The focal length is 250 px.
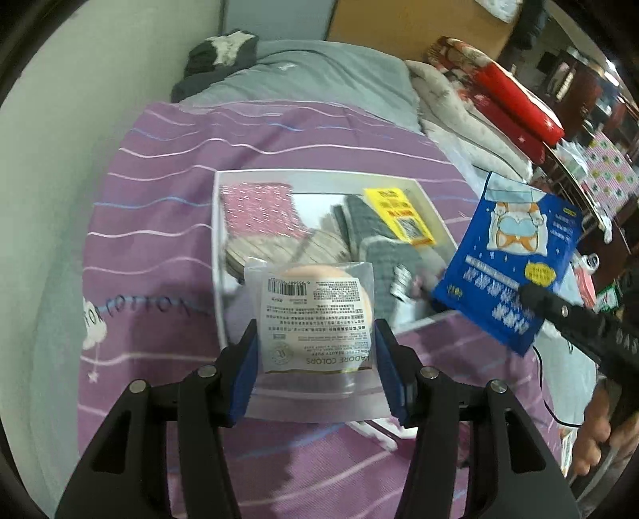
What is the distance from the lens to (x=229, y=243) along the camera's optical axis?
0.184m

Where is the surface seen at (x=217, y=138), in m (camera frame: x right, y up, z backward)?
(-0.121, 0.154, -0.255)

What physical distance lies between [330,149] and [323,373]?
0.292 m

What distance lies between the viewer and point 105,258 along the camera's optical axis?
16.2cm

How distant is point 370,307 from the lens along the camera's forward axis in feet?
0.387

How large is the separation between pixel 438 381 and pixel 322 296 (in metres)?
0.066

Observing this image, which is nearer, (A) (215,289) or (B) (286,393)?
(B) (286,393)

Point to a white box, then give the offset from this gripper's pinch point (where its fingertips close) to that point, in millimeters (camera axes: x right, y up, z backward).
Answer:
[218,256], offset (-78, 41, -54)

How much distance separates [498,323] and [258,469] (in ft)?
0.698

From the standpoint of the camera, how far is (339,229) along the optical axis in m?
0.225

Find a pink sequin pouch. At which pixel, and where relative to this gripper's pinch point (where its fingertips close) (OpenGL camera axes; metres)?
(255, 209), offset (-0.061, 0.090, -0.110)

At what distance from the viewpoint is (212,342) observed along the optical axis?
0.175 metres

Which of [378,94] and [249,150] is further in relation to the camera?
[378,94]

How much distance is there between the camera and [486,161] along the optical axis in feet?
2.202

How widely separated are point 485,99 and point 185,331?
0.868m

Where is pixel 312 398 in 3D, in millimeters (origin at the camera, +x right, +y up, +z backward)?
(-2, -61, -99)

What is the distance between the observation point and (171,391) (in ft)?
0.219

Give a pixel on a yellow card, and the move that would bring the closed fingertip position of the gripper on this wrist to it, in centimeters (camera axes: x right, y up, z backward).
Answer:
[399, 217], offset (10.3, 9.1, -15.6)

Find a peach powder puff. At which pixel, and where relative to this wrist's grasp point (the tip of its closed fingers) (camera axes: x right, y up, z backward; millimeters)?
[315,315], offset (0, 11, 19)

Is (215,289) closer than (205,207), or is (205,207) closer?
(215,289)

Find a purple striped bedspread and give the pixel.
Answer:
[159,191]

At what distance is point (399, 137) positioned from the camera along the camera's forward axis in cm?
37.3
